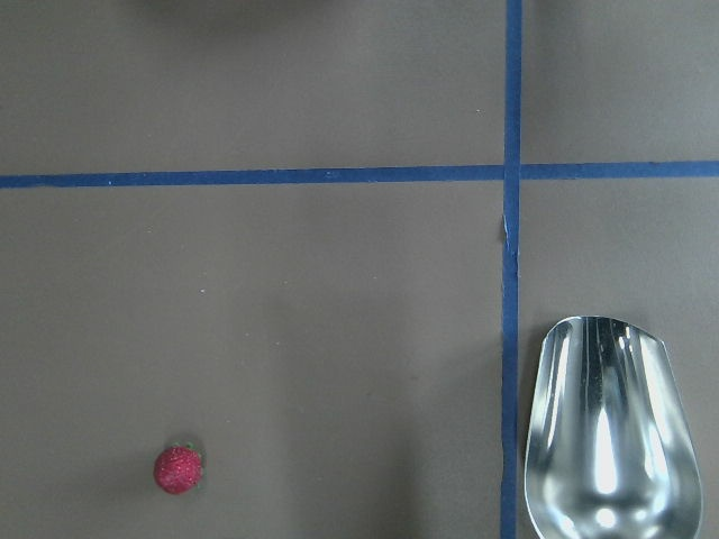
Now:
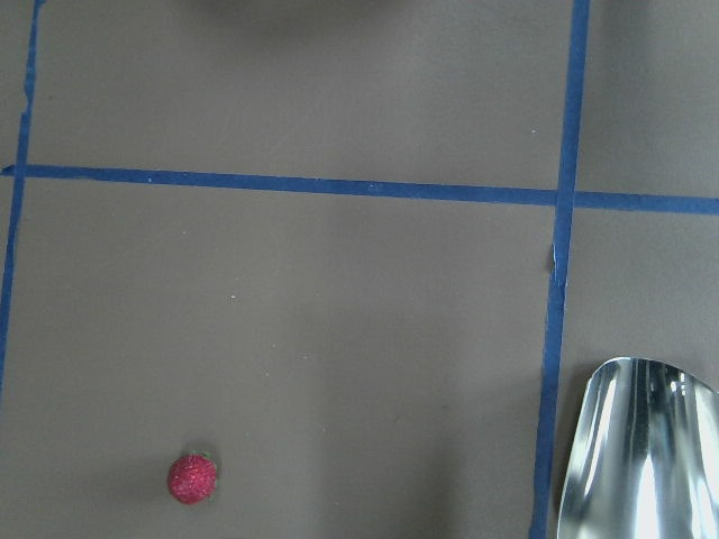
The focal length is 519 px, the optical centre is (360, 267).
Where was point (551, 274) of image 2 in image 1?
[503, 244]
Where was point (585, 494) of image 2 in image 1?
[548, 446]
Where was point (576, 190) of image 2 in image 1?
[522, 163]
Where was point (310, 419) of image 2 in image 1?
[288, 401]
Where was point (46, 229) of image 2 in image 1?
[9, 239]
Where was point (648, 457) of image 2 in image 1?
[603, 407]
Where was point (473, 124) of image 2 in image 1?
[421, 106]
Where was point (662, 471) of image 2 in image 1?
[616, 419]
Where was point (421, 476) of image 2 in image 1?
[397, 445]
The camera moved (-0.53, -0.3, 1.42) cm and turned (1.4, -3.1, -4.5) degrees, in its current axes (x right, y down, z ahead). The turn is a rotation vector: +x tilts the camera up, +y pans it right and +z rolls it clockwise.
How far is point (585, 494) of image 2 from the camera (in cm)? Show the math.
Match in image 1: (548, 446)
Lens distortion: small
Corrected for the turn = (548, 446) rotated by (-1.4, 3.1, 4.5) degrees = (567, 480)
Shift in x = 567 - 585 = -18 px
Pixels from centre = 567 - 360 = 207 px
Depth = (focal length * move right - pixels from centre * move ahead) / shift = (519 * (-0.53) - 207 * 1.42) / (-18) = (-275.07 - 293.94) / (-18) = -569.01 / (-18) = 31.6 cm
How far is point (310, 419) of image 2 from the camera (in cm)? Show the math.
Match in image 1: (288, 401)
Lens distortion: small
Corrected for the turn = (288, 401) rotated by (-1.4, 3.1, 4.5) degrees = (305, 409)
Shift in y = 409 - 419 = -10 px
Pixels from centre = 409 - 267 = 142 px
Depth = (focal length * move down - pixels from centre * move ahead) / shift = (519 * (-0.3) - 142 * 1.42) / (-10) = (-155.7 - 201.64) / (-10) = -357.34 / (-10) = 35.7 cm
